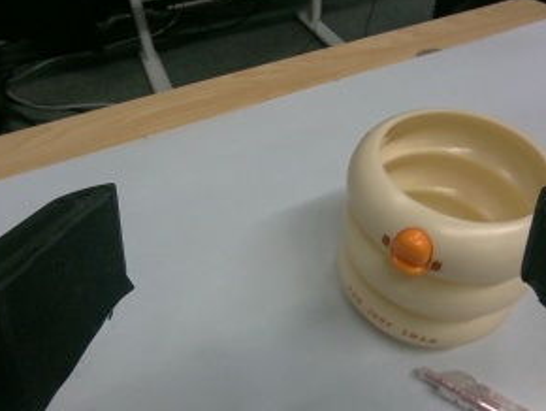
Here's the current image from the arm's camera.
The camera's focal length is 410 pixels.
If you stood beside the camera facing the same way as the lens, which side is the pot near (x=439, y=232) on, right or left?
right
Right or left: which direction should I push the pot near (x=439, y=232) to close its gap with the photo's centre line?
left
